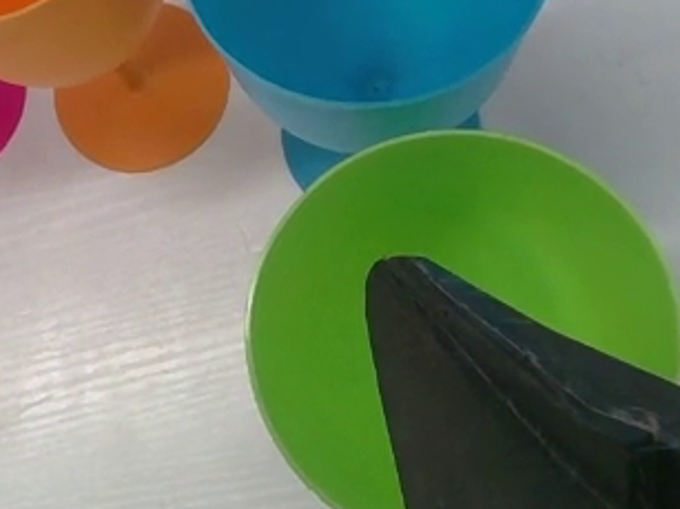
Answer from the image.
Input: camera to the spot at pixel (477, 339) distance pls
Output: 11.1 cm
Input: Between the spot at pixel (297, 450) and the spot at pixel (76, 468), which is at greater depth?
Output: The spot at pixel (76, 468)
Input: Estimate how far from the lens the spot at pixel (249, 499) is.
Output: 35.9 cm
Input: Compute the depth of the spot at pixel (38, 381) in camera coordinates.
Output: 36.9 cm
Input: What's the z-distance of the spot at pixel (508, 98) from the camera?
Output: 37.9 cm
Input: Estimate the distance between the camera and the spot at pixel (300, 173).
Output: 37.7 cm
